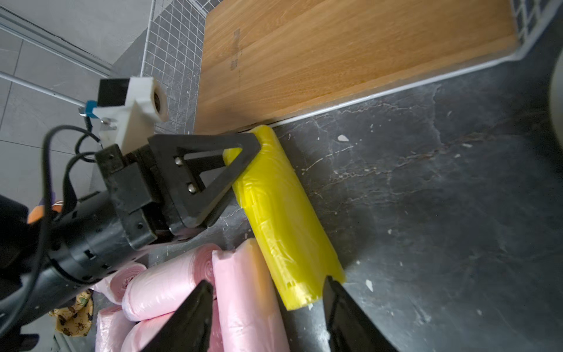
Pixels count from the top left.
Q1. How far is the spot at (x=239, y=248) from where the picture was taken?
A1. ~16.5 cm

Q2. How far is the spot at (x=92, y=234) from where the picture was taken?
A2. ~12.9 cm

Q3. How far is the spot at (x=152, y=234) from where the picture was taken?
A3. ~11.5 cm

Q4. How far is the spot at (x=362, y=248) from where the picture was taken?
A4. ~14.3 cm

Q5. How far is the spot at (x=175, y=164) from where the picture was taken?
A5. ~13.8 cm

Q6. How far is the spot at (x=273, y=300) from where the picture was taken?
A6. ~16.1 cm

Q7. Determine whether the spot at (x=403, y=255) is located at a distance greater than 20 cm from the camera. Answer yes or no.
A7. no

